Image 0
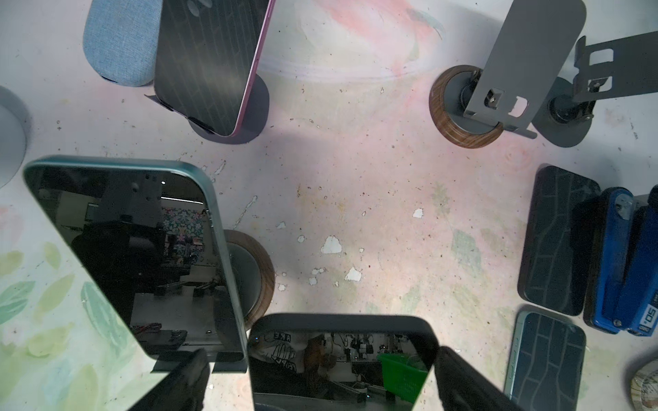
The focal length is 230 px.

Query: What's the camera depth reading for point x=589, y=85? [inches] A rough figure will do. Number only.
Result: 9
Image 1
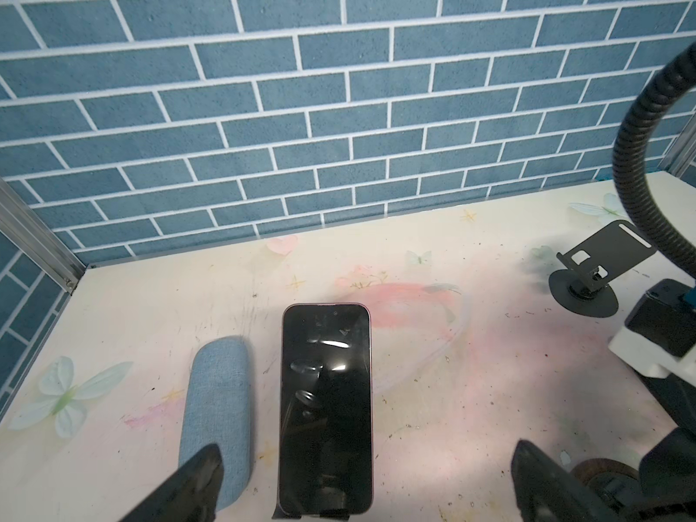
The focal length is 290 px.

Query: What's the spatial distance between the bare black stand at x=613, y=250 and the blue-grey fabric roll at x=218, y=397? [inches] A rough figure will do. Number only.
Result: 19
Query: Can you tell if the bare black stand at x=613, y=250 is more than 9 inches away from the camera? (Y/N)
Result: Y
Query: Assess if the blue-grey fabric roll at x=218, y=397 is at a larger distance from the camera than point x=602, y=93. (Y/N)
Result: N
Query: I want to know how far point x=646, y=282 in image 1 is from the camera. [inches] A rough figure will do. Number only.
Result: 15
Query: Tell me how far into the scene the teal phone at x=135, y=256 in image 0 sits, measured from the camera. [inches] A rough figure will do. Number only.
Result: 4
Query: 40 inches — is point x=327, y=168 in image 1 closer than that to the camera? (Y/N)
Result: Y
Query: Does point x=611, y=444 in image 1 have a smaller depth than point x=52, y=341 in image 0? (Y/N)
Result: N
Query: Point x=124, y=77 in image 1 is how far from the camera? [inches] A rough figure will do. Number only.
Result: 15
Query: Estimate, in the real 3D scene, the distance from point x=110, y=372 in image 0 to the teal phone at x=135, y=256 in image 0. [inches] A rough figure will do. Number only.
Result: 7
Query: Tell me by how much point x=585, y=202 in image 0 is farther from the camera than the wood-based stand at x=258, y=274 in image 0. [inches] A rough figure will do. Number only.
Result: 2
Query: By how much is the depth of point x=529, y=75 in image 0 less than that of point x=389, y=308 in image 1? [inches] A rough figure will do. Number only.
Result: 7
